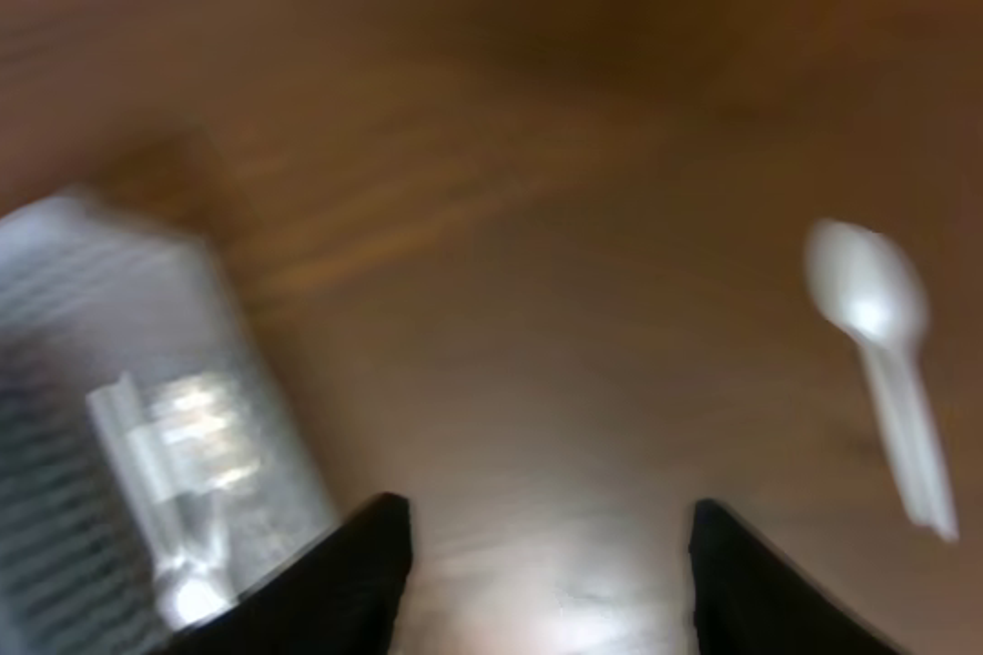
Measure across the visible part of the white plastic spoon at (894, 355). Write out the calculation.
Physical size ≈ 14.9 cm
Endpoints: (836, 222), (948, 477)
Size in the image = √((948 − 836)² + (477 − 222)²) = 279 px
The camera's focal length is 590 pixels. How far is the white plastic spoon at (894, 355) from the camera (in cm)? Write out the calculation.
Depth = focal length × physical size ÷ size in the image = 590 × 14.9 ÷ 279 = 31.5 cm
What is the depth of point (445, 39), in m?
0.322
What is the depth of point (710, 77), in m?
0.313
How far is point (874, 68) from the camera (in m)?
0.307
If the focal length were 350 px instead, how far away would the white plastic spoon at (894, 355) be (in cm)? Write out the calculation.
Depth = focal length × physical size ÷ size in the image = 350 × 14.9 ÷ 279 = 18.7 cm
